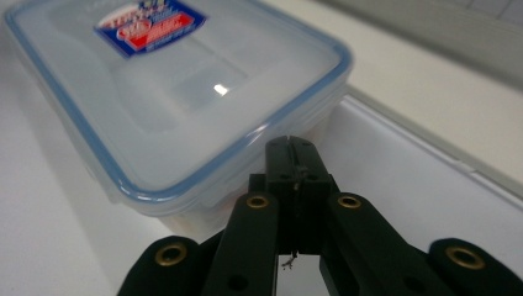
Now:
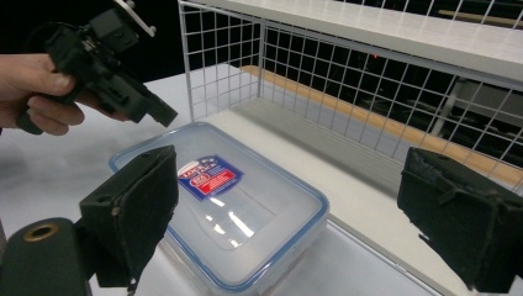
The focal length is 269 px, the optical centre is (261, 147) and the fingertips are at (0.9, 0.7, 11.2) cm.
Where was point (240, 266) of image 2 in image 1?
[175, 158]
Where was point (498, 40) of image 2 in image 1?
out of view
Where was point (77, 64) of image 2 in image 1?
out of view
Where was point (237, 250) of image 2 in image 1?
[173, 133]
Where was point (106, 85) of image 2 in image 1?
out of view
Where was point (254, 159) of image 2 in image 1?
[232, 1]
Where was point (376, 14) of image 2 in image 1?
out of view
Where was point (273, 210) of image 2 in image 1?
[247, 69]
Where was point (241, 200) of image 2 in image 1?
[194, 56]
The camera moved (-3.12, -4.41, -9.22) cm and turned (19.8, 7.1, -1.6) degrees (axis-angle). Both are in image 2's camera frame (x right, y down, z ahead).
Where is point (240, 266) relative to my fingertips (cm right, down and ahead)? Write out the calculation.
Same point in image 1: (175, 158)
Lens distortion: small
Corrected for the turn = (175, 158) rotated by (-19.8, -7.1, 1.6) degrees = (126, 256)
Parallax in x = 126 − 240 = -114 px
Pixels from centre = 126 − 261 = -135 px
Depth = (focal length × move right − pixels from centre × move ahead) / parallax = (269 × (-3.12) − (-135) × (-9.22)) / (-114) = (-839.28 − 1244.7) / (-114) = -2083.98 / (-114) = 18.3 cm
Right of the camera = (x − centre x) × depth / focal length = (240 − 261) × 18.3 / 269 = -1.4 cm
Down from the camera = (y − centre y) × depth / focal length = (266 − 147) × 18.3 / 269 = 8.1 cm
Offset = (right, down, depth) − fingertips = (-1.4, 8.1, 18.3) − (0.9, 0.7, 11.2) = (-2.3, 7.4, 7.1) cm
If I closed now, would that point be between the fingertips? no
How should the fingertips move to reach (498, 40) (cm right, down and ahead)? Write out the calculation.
Same point in image 1: out of view, so can't triangulate
Depth by eye ≈ 21.0 cm
Right of the camera ≈ 18.7 cm
Down from the camera ≈ -8.5 cm
Offset = (right, down, depth) − fingertips = (18.7, -8.5, 21.0) − (0.9, 0.7, 11.2) = (17.8, -9.2, 9.8) cm
If I closed now, would that point be between the fingertips? no
